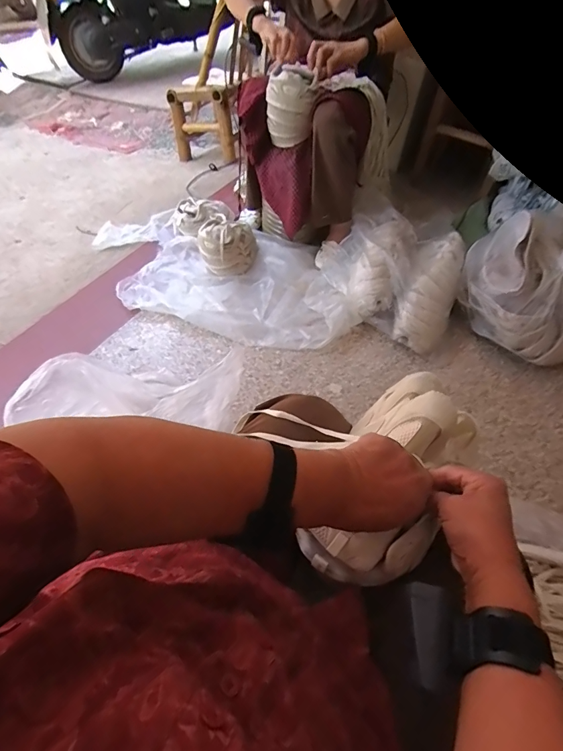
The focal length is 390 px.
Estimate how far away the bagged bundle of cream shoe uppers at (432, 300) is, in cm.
112.2
